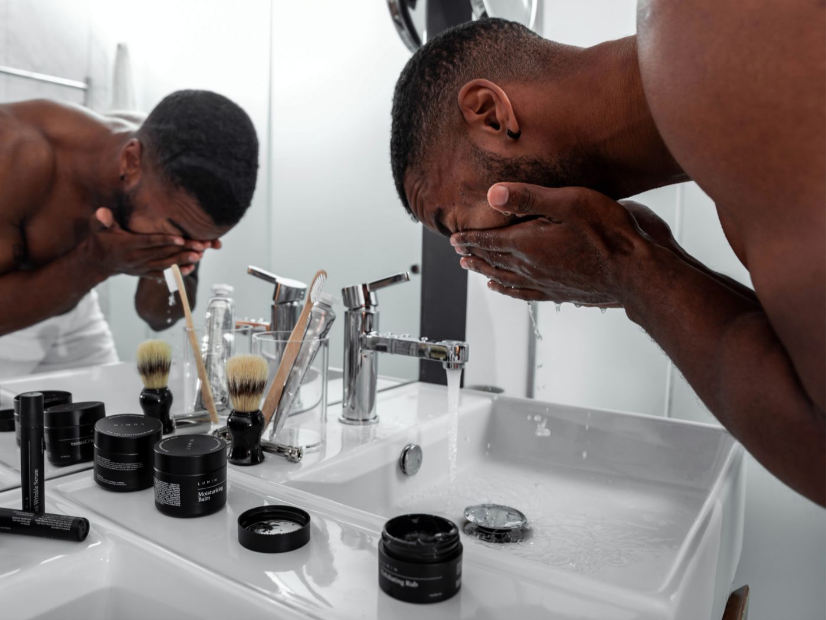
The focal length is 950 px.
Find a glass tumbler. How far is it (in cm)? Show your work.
Location: (298, 390)
Endpoints: (288, 332), (308, 452)
Apparent span = sqrt((308 - 288)^2 + (452 - 332)^2) = 122 px
Physical span: about 13.1 cm
Distance = focal length * physical span / apparent span = 950 * 13.1 / 122 = 102.0 cm
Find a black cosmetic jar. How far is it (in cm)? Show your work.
Location: (419, 558)
Endpoints: (413, 514), (427, 601)
Apparent span = sqrt((427 - 413)^2 + (601 - 514)^2) = 88 px
Physical span: about 6.5 cm
Distance = focal length * physical span / apparent span = 950 * 6.5 / 88 = 70.2 cm
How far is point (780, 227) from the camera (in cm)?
60.9
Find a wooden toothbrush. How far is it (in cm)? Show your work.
Location: (292, 349)
Endpoints: (264, 427), (322, 270)
Apparent span = sqrt((322 - 264)^2 + (427 - 270)^2) = 167 px
Physical span: about 17.7 cm
Distance = focal length * physical span / apparent span = 950 * 17.7 / 167 = 100.7 cm
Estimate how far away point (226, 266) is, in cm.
115.6
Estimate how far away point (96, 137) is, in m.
1.002
